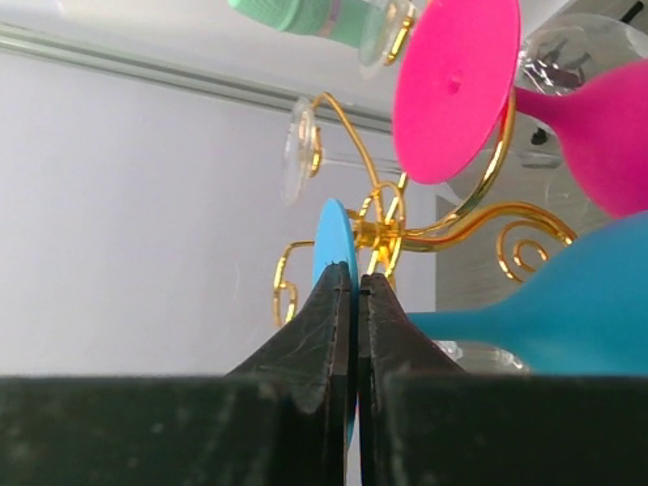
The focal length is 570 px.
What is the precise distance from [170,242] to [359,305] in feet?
2.50

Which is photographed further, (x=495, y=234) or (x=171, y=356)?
(x=171, y=356)

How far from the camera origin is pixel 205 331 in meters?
0.83

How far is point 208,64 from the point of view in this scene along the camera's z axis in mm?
871

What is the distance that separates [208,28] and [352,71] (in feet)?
0.72

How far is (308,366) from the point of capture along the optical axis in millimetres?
86

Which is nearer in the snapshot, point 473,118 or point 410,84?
point 473,118

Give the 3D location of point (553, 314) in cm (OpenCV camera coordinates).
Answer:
(6.8, 2.1, 16.3)

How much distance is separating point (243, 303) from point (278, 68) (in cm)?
36.1

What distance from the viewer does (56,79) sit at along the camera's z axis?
84.6 cm

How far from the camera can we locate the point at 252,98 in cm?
91.7

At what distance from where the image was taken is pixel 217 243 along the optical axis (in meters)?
0.86

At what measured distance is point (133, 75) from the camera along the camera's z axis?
866mm

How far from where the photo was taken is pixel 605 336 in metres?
0.15

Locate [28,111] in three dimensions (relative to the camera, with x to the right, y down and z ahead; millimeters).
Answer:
(-418, -188, 825)

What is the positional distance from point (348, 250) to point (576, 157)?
11.6cm

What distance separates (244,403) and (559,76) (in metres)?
0.30

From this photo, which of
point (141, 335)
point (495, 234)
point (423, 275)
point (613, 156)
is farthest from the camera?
point (423, 275)

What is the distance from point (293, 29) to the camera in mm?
382

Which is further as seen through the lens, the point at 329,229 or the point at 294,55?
the point at 294,55

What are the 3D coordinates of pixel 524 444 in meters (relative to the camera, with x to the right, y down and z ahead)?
(0.012, 0.012, 0.032)

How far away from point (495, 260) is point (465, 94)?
58.7 centimetres

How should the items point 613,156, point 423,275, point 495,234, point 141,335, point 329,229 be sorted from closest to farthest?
point 329,229 < point 613,156 < point 495,234 < point 141,335 < point 423,275
